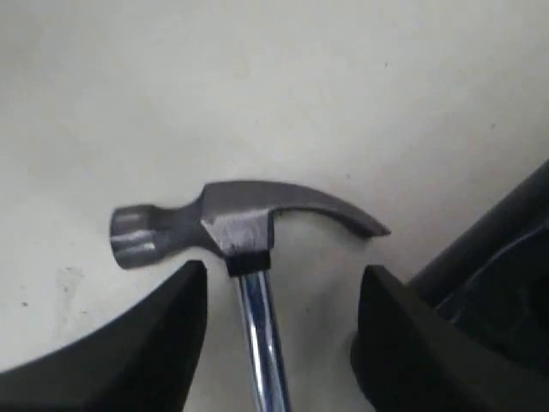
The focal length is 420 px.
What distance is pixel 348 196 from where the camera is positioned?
0.555 feet

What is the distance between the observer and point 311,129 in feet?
0.565

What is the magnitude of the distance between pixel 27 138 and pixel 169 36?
67mm

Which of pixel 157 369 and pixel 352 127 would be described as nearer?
pixel 157 369

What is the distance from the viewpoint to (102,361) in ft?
0.217

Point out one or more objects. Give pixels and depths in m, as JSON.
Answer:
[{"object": "hammer", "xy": [236, 219], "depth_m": 0.130}]

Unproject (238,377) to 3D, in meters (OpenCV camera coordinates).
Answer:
(-0.013, 0.069, 0.156)

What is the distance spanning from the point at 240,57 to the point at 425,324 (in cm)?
12.8

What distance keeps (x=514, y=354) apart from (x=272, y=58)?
14.1 cm

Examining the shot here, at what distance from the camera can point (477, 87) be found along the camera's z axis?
183 mm

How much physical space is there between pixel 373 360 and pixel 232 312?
67 millimetres

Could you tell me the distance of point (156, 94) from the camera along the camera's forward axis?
16.8 centimetres

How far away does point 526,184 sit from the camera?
0.550 ft

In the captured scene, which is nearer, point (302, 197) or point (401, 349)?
point (401, 349)

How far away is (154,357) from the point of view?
75mm

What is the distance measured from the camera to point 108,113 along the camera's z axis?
16.5cm

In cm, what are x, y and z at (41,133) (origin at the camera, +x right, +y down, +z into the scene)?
(-8.8, -2.1, 16.2)

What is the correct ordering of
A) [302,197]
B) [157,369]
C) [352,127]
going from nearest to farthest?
[157,369], [302,197], [352,127]
